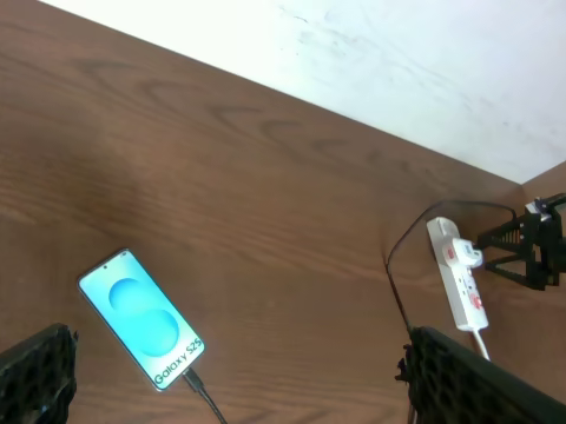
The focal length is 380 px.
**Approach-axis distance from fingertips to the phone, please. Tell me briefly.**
0.242 m or so.

